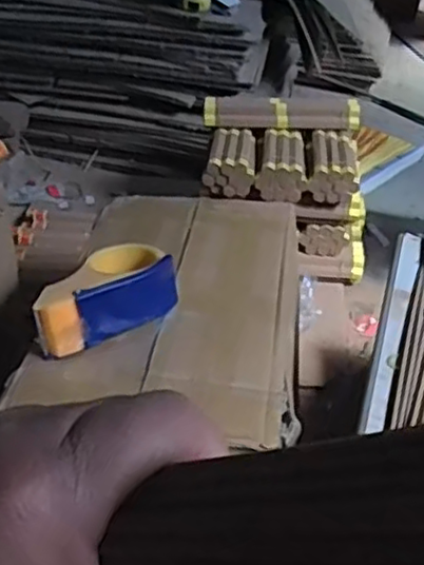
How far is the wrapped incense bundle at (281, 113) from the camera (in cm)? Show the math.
Edge pixels: (203, 110), (359, 114)
Physical span ≈ 32.0 cm
Apparent span = sqrt((359 - 203)^2 + (114 - 110)^2) = 156 px
Focal length ≈ 710 px
Distance from the camera = focal length * physical span / apparent span = 710 * 32.0 / 156 = 145.6 cm
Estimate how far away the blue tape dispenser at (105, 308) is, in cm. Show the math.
Edge pixels: (35, 324), (174, 264)
Physical span ≈ 15.4 cm
Apparent span = sqrt((174 - 35)^2 + (324 - 264)^2) = 151 px
Distance from the camera = focal length * physical span / apparent span = 710 * 15.4 / 151 = 72.4 cm
